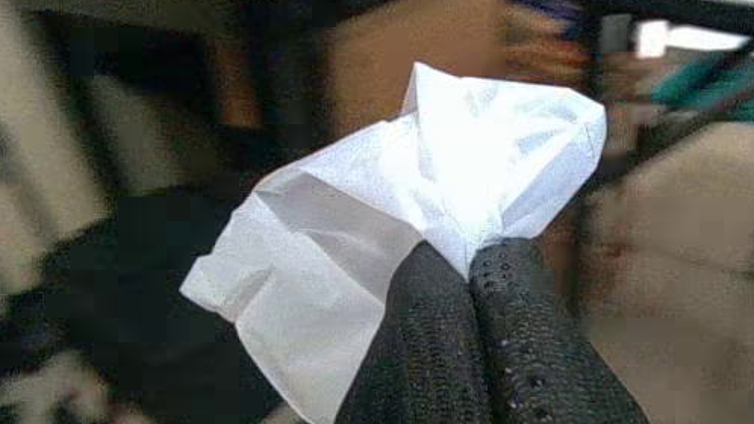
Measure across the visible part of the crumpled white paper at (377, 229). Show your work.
Real size ~ 8.1 cm
Opposite edges: (249, 353), (528, 84)
Size in the image = sqrt((528 - 249)**2 + (353 - 84)**2) = 388 px
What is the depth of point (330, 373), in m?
0.120
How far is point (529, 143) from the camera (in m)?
0.111
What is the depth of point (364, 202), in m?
0.107
